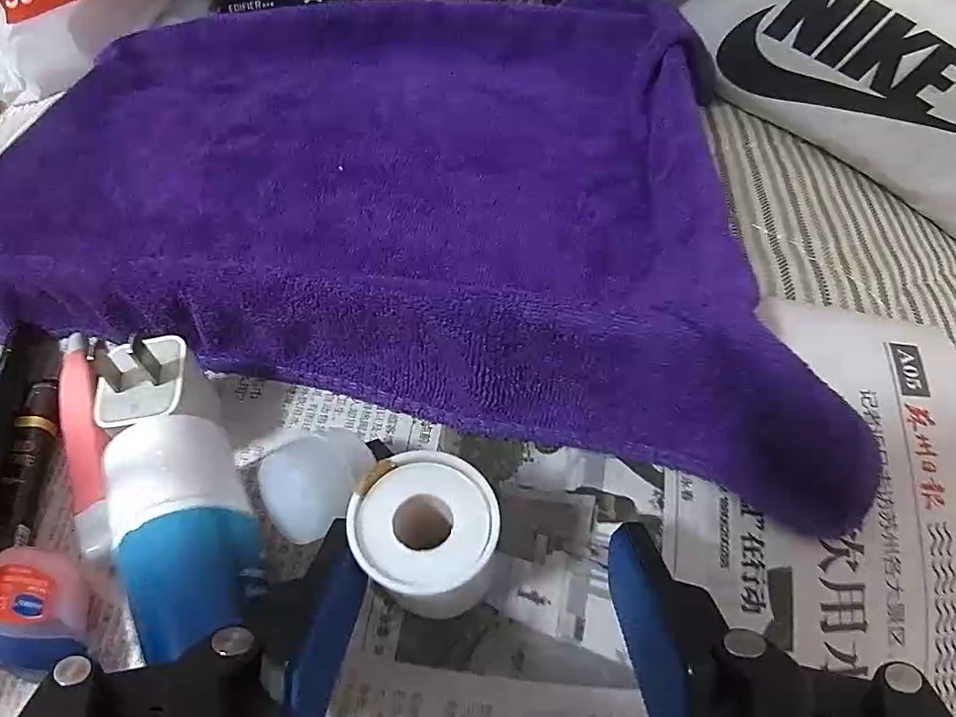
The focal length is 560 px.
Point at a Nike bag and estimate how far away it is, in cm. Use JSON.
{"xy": [888, 42], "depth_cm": 15.9}
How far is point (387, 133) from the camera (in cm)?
22.0
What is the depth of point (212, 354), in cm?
15.5
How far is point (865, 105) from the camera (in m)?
0.187
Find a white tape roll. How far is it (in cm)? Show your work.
Pixel: (426, 533)
Edge pixels: (378, 583), (487, 483)
Apparent size = sqrt((487 - 378)^2 + (583 - 483)^2) = 148 px
Real size: about 2.9 cm
Depth = focal length * real size / apparent size = 560 * 2.9 / 148 = 11.0 cm
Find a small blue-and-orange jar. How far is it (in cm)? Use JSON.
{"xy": [24, 591], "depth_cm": 10.0}
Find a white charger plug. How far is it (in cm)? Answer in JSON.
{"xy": [147, 380], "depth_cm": 12.5}
